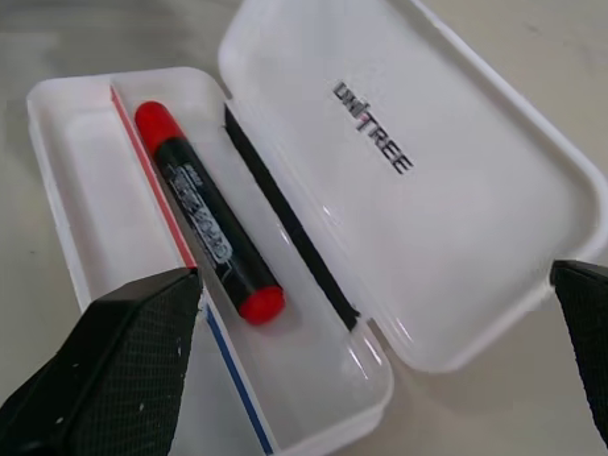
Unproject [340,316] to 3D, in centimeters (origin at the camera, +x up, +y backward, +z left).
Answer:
(-3.5, -20.1, -1.5)

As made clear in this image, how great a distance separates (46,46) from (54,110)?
0.064 m

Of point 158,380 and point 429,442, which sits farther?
point 429,442

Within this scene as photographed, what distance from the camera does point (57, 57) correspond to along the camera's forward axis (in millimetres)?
289

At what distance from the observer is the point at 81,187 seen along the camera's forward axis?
0.236m

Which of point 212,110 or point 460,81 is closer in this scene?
point 460,81

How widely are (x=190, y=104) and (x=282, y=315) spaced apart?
133 mm

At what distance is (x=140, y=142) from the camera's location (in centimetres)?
23.8

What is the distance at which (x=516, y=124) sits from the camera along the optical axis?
16.5 centimetres

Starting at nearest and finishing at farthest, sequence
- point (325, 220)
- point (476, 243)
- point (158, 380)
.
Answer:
point (158, 380), point (476, 243), point (325, 220)

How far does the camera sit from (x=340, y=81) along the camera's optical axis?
22.0 centimetres

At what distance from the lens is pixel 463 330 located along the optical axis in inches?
6.74

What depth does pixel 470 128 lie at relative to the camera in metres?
0.176

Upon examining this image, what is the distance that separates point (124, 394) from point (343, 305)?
0.140m

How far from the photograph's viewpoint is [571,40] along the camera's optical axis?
42.1 cm

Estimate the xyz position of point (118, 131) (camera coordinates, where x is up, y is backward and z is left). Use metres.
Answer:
(0.046, -0.256, 0.088)

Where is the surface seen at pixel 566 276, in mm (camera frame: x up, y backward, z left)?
(-9, -94, -49)

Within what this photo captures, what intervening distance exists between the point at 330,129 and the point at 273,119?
3.7 cm

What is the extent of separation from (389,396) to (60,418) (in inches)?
5.34

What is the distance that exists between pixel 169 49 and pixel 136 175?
0.104 m

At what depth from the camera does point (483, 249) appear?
0.554 feet

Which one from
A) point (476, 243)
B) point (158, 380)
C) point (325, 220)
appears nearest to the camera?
point (158, 380)

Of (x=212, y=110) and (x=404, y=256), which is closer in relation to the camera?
(x=404, y=256)
